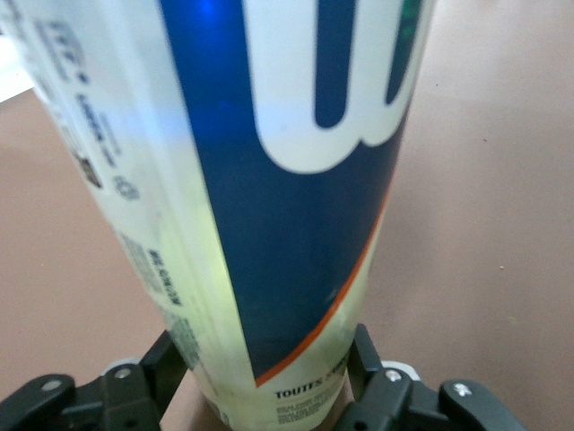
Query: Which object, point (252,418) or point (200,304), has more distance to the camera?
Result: point (252,418)
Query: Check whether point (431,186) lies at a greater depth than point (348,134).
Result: yes
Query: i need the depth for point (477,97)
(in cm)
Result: ~40.3 cm
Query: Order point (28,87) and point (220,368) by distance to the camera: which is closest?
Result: point (220,368)
